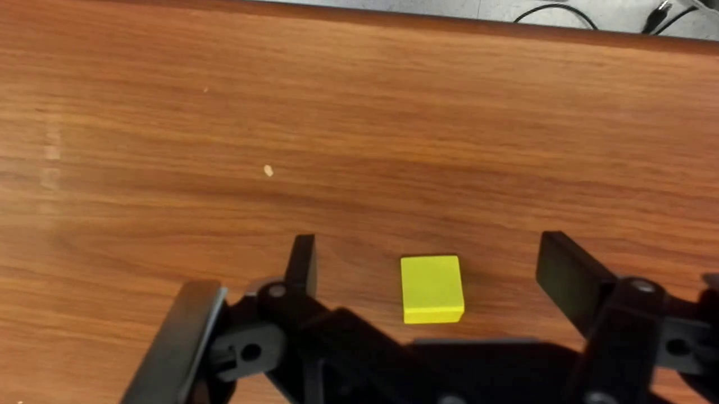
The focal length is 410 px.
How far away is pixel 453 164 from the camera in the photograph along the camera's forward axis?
20.5 cm

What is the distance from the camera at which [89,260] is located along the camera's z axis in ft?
0.77

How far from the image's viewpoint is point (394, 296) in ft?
0.75

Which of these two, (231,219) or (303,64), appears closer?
(303,64)

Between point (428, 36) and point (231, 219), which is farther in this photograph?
point (231, 219)

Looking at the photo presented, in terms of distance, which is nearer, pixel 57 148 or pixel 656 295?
pixel 656 295

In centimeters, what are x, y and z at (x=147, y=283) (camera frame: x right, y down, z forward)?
(-12.1, 4.6, 23.6)

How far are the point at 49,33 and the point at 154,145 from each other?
0.236 feet

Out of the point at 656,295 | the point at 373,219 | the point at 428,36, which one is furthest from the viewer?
the point at 373,219

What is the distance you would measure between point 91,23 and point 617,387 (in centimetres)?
24.8

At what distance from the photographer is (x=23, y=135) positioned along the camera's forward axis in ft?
0.71

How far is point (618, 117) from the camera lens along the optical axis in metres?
0.19

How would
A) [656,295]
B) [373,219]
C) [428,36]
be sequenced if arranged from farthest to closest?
[373,219], [428,36], [656,295]

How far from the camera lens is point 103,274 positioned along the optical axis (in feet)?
0.77

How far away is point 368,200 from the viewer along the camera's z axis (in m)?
0.21

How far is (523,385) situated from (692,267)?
0.612 feet

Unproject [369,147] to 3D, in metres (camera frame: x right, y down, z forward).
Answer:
(0.005, -0.028, 0.206)

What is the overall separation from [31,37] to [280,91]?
127 millimetres

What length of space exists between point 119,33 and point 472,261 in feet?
0.69

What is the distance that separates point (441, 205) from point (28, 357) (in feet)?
0.88

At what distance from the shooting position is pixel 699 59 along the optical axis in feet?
0.60

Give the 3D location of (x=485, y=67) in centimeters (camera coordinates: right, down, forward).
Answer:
(5.8, -6.3, 19.1)

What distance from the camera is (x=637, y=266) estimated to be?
0.697ft
